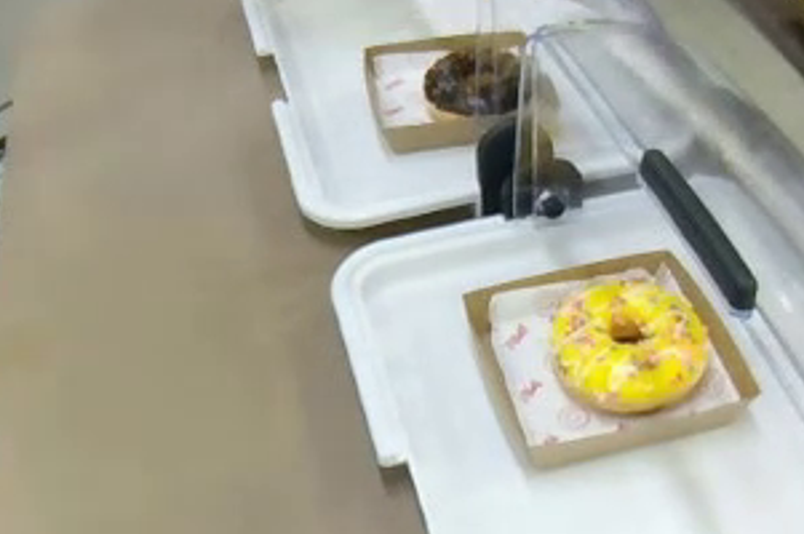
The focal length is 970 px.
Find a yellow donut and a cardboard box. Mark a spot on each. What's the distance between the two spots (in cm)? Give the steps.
Yellow donut: pixel (631, 348), depth ~ 55.1 cm
Cardboard box: pixel (642, 428), depth ~ 52.8 cm
Offset in the image plane ~ 4.6 cm
Depth offset = 55.1 - 52.8 = 2.3 cm
Straight-line distance = sqrt(offset in the image plane**2 + depth offset**2) = sqrt(4.6**2 + 2.3**2) = 5.1 cm
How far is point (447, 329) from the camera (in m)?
0.617
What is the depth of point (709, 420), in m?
0.532
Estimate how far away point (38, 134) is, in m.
0.857
